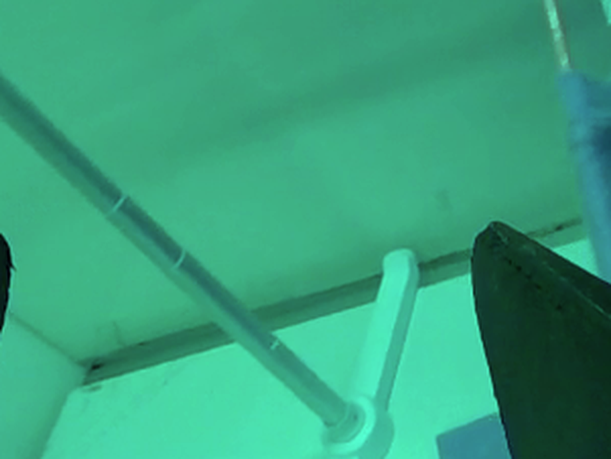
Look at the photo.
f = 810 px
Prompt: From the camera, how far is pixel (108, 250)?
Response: ~36 inches.

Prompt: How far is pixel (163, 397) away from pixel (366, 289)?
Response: ~11 inches.

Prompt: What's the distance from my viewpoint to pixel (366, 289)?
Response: ~33 inches.

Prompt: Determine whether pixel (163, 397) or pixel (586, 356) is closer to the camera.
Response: Pixel (586, 356).

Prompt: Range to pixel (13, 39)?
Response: ~28 inches.

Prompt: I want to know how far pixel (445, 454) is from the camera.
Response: ~25 inches.

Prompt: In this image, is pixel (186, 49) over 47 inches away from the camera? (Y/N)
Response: N.

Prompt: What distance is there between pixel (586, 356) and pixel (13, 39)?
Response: ~28 inches.

